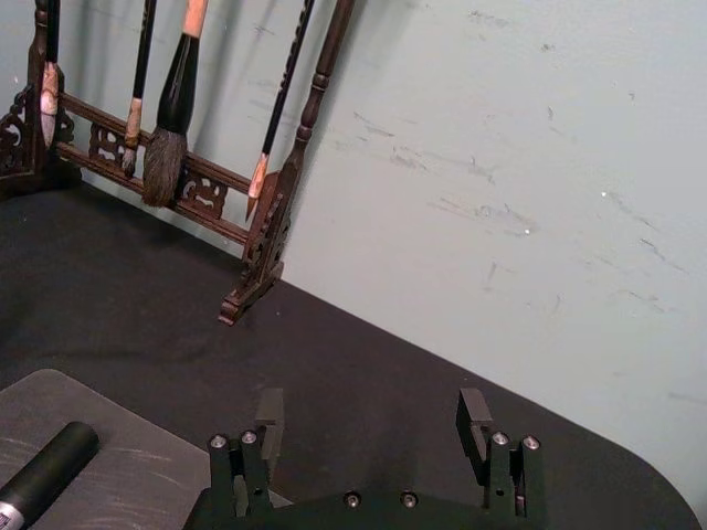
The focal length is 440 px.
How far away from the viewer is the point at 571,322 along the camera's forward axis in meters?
0.381

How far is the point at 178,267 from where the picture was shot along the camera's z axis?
16.00 inches

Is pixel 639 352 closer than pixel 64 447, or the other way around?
pixel 64 447

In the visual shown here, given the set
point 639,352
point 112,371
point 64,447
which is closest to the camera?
point 64,447

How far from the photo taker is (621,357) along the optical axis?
0.377 meters

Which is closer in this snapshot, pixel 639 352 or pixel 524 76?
pixel 524 76

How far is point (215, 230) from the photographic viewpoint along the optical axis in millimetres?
388

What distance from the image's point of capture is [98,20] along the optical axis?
41.5cm

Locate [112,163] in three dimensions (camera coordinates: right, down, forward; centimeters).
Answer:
(-22.0, -9.3, 39.8)

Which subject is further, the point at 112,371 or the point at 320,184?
the point at 320,184

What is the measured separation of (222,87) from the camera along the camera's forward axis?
40.1 centimetres

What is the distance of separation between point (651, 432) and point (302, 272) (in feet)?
1.174

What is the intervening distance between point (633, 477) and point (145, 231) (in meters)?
0.506

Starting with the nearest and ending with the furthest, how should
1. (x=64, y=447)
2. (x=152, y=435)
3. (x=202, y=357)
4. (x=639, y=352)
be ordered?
1. (x=64, y=447)
2. (x=152, y=435)
3. (x=202, y=357)
4. (x=639, y=352)

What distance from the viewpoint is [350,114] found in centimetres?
37.5

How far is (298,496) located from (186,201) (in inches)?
10.37

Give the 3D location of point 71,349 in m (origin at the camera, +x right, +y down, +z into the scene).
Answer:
(-0.185, 0.056, 0.286)

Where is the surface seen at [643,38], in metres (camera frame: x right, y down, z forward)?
(0.202, -0.157, 0.297)

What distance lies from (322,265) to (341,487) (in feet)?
0.715

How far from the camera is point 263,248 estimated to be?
1.213 feet

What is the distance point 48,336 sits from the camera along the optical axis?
28.8 centimetres

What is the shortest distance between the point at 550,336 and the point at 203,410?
298 millimetres

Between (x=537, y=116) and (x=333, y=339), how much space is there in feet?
0.822
